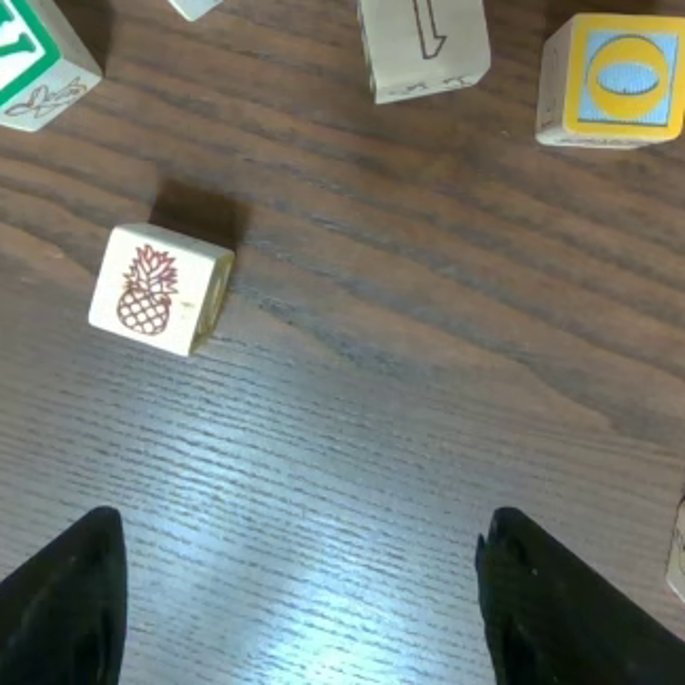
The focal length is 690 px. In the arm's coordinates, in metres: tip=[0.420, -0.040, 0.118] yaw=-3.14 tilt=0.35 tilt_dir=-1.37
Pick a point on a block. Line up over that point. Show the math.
Block: at (3, 41)
Spot straight below the gripper: (321, 369)
Error right in the image ≈ -0.086 m
Error up in the image ≈ 0.093 m
Image right, in the arm's axes = (cos(yaw), sin(yaw)) = (cos(-3.14), sin(-3.14)) = (-1.000, -0.002)
Image up, in the arm's axes = (-sin(yaw), cos(yaw)) = (0.002, -1.000)
Move = error right * image right + error up * image up = -0.086 * (-1.000, -0.002) + 0.093 * (0.002, -1.000) = (0.086, -0.093) m
Target = tip + move = (0.420, -0.040) + (0.086, -0.093) = (0.506, -0.133) m
Length of the move = sqrt(0.086^2 + (-0.093)^2) = 0.127 m
Lined up already (within 0.02 m)? 0.127 >= 0.02, so no
